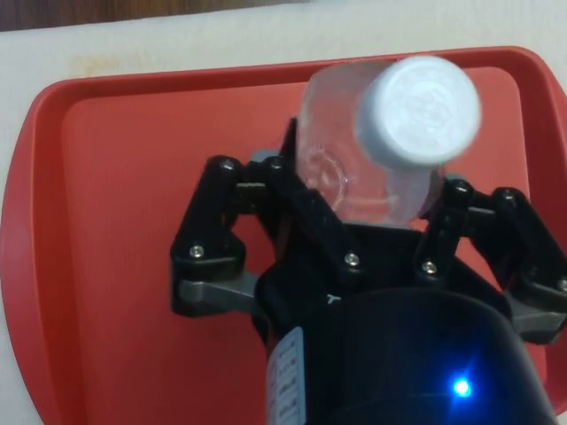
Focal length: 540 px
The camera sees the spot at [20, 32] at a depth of 37 cm.
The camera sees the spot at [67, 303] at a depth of 36 cm.
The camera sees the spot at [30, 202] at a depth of 34 cm.
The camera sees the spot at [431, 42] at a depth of 39 cm.
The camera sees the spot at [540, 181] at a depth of 38 cm.
